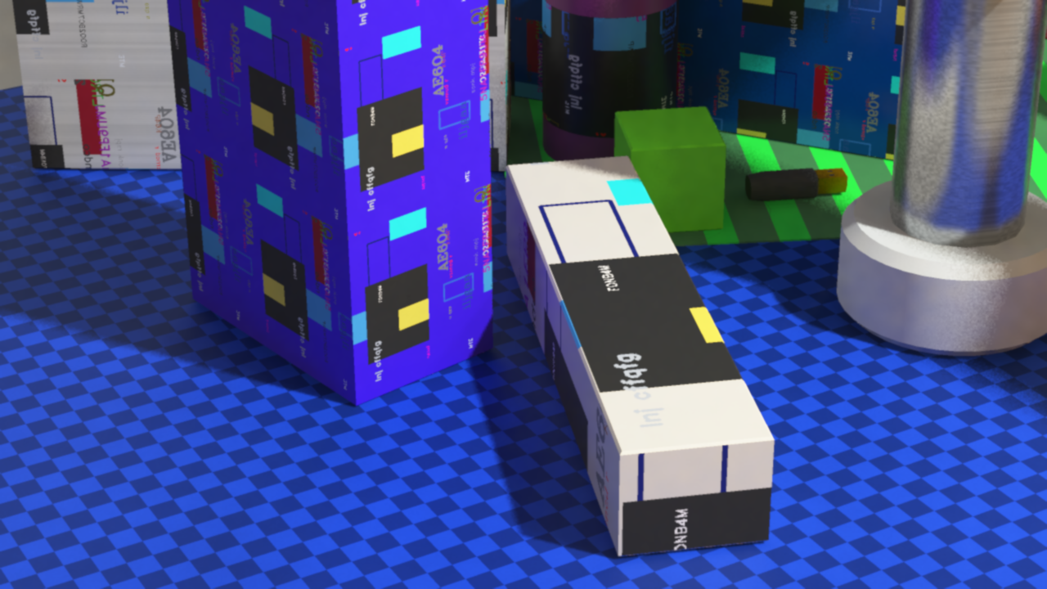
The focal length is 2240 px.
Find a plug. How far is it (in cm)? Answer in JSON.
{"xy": [794, 183], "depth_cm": 85.8}
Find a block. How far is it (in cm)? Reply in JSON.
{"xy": [676, 164], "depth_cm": 82.6}
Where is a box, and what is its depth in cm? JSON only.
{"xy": [637, 361], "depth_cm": 68.2}
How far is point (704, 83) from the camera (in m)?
0.914
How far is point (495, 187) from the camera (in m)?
0.877
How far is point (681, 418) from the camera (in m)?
0.653
